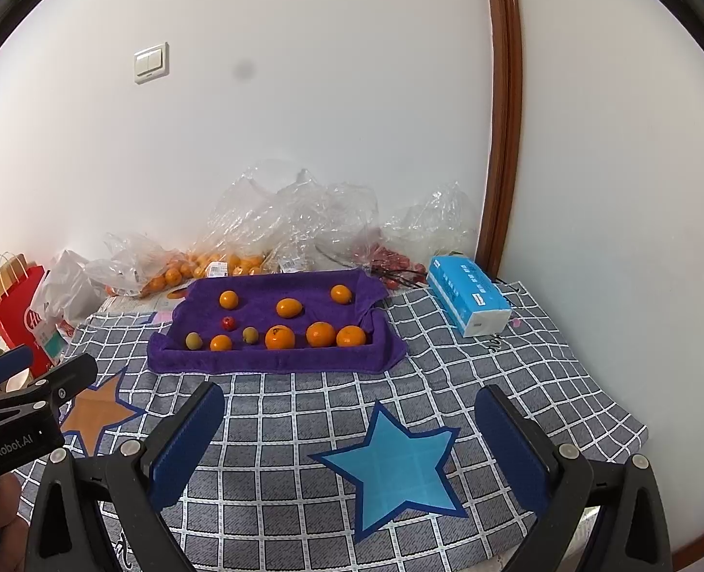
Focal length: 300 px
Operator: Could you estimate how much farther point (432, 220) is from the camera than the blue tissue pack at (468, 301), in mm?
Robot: 177 millimetres.
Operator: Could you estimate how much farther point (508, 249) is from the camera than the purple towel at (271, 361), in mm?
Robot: 296 millimetres.
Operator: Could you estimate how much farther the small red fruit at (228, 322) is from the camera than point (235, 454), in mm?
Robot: 176 millimetres.
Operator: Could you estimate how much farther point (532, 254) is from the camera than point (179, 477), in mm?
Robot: 518 millimetres.
